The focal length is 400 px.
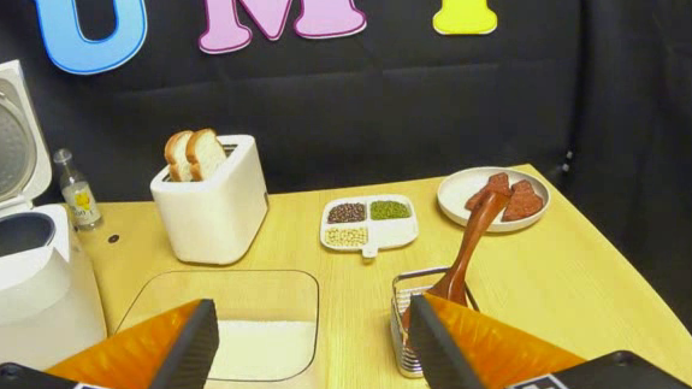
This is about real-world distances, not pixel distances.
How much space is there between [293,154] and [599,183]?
809 mm

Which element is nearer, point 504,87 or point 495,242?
point 495,242

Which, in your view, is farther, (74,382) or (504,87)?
(504,87)

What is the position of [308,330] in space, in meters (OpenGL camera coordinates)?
(-0.040, -0.186, -0.437)

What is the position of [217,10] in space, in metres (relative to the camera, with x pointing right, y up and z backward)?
(-0.263, 0.427, -0.683)

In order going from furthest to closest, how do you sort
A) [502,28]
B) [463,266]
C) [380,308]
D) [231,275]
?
[502,28] → [380,308] → [231,275] → [463,266]

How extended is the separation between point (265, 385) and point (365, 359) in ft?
0.49

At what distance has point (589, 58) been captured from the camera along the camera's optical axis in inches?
31.50

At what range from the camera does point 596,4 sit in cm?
70.8

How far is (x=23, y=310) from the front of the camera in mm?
273

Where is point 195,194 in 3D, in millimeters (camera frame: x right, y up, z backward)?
(-209, -5, -513)

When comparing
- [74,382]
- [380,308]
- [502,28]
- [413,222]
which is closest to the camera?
[74,382]

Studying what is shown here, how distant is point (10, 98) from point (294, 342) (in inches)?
20.72

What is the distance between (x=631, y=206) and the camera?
792mm

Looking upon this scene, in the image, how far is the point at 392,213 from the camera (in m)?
0.67

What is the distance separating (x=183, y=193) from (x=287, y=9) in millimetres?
484

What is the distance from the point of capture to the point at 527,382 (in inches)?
3.11

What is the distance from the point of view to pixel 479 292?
0.47 m

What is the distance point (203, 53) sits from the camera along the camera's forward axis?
0.73m

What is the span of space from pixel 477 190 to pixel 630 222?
1.690ft

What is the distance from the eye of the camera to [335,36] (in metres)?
0.74

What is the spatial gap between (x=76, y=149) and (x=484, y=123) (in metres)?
1.01

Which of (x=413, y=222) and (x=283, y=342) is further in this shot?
(x=413, y=222)
